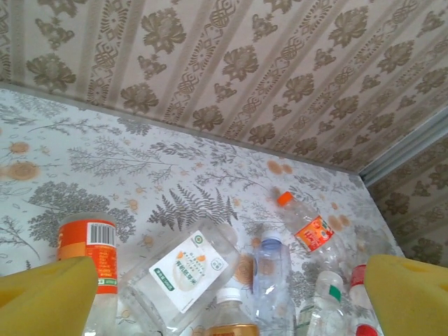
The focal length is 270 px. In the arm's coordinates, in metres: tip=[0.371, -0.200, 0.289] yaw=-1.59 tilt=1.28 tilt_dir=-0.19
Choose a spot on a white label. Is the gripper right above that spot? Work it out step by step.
White label: pixel (185, 272)
Spot straight below the gripper: below the picture
Gap right in the picture: about 0.062 m
Gap up in the picture: about 0.096 m
Picture right, in the arm's axes = (cos(yaw), sin(yaw)) = (cos(-1.59), sin(-1.59)) = (-0.019, -1.000)
Picture up, in the arm's axes = (-sin(yaw), cos(yaw)) = (1.000, -0.019)
Move = gap right * picture right + gap up * picture up = 0.062 * (-0.019, -1.000) + 0.096 * (1.000, -0.019) = (0.095, -0.064) m
Goal = tip + move = (0.371, -0.200) + (0.095, -0.064) = (0.466, -0.264) m
Length of the move = sqrt(0.095^2 + (-0.064)^2) = 0.115 m
Lined up (within 0.02 m)? 0.115 >= 0.02, so no
